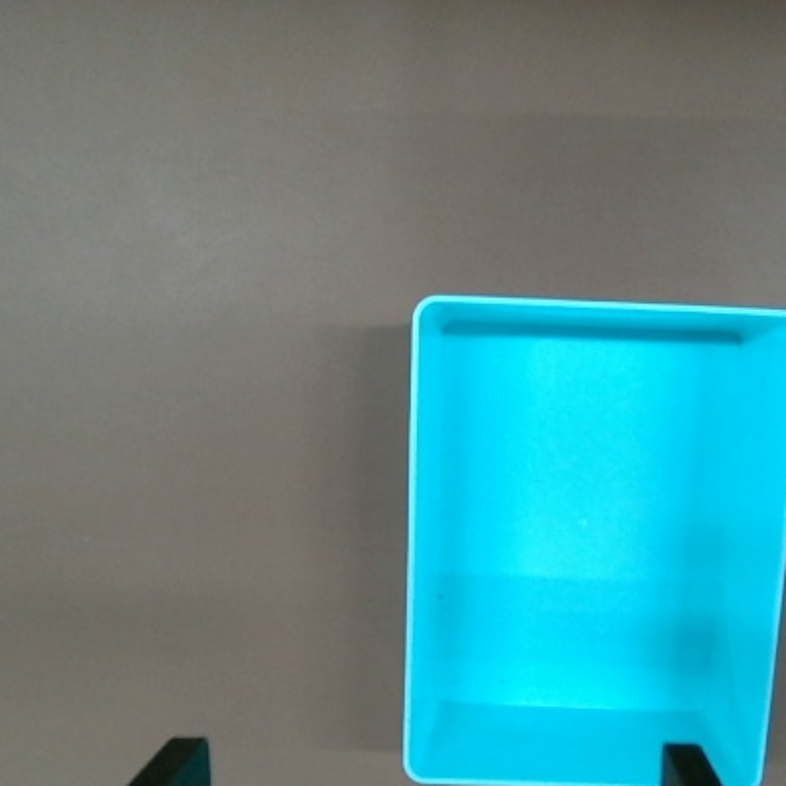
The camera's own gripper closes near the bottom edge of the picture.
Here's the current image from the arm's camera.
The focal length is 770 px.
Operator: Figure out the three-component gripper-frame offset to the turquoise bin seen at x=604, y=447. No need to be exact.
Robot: 0.10m right, 0.04m up and 0.41m forward, relative to the hand.
